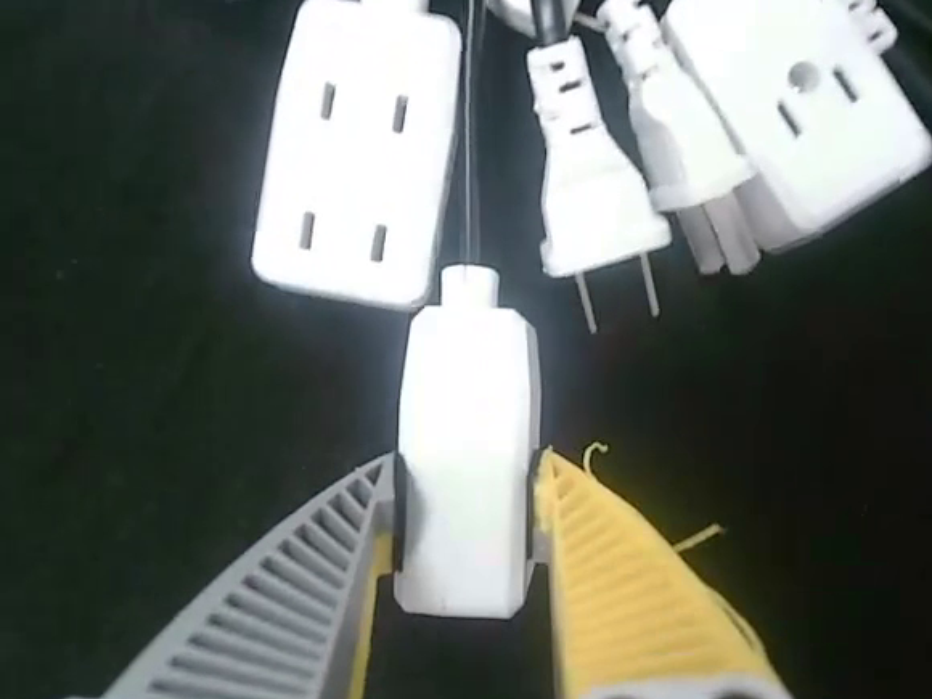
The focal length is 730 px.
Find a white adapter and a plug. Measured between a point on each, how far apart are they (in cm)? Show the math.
White adapter: pixel (365, 103), depth ≈ 13.0 cm
Plug: pixel (694, 167), depth ≈ 12.9 cm
Gap across the image ≈ 5.9 cm
Depth gap = 13.0 - 12.9 = 0.1 cm
Distance = √(gap across the image² + depth gap²) = √(5.9² + 0.1²) = 5.9 cm
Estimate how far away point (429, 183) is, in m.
0.131
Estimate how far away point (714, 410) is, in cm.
15.4
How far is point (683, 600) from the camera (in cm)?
9.5
